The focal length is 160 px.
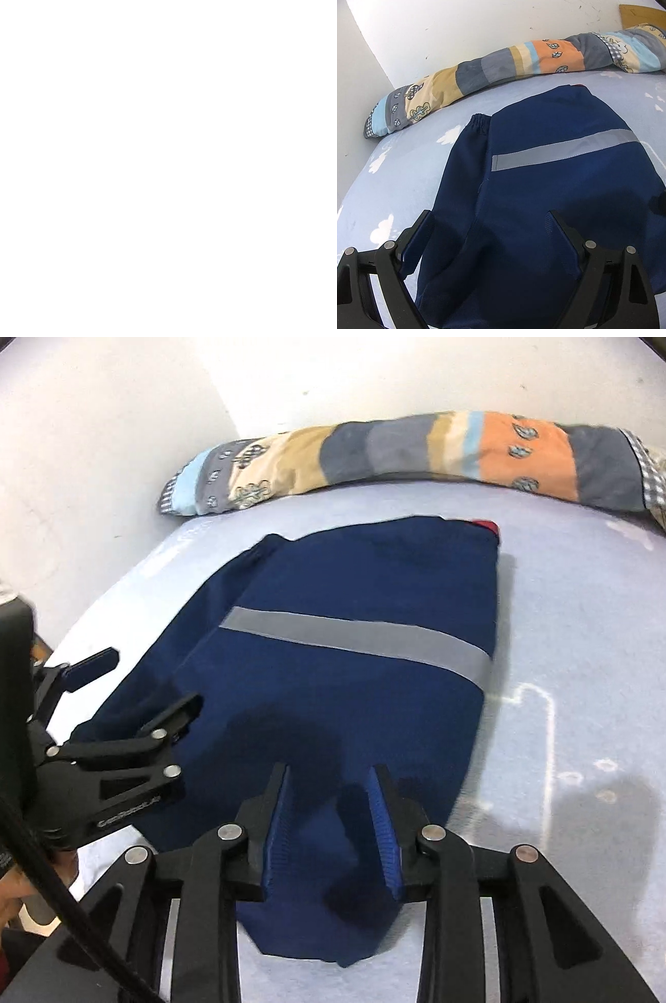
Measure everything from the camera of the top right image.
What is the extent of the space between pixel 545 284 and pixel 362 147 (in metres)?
0.981

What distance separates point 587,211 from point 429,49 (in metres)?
1.202

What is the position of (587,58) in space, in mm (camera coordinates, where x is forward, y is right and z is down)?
(412, 317, -383)

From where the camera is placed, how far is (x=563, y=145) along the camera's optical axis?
7.01 inches

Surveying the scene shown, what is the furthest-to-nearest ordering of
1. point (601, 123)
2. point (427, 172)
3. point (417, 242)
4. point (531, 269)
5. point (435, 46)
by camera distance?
1. point (435, 46)
2. point (427, 172)
3. point (601, 123)
4. point (531, 269)
5. point (417, 242)

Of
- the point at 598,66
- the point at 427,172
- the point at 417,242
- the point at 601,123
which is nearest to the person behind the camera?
the point at 417,242

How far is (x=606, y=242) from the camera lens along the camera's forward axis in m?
0.099

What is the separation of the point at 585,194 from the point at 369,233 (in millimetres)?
420

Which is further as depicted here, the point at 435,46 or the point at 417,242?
the point at 435,46

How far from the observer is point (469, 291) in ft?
0.325

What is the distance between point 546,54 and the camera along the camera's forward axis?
449 millimetres

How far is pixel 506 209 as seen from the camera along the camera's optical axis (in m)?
0.151

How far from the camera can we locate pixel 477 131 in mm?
243

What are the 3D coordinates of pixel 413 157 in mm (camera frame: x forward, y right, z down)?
(400, -250, -22)

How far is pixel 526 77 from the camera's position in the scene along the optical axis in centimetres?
53.6

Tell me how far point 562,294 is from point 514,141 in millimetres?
183

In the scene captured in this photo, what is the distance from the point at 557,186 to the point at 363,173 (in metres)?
0.767

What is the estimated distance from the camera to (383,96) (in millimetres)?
817

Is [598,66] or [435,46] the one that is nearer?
[598,66]

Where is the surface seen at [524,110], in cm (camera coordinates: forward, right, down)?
(23.9, 3.8, -8.6)

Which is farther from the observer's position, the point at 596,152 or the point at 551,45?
the point at 551,45

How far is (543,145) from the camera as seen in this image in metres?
0.190

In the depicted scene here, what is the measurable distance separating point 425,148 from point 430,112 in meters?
0.301
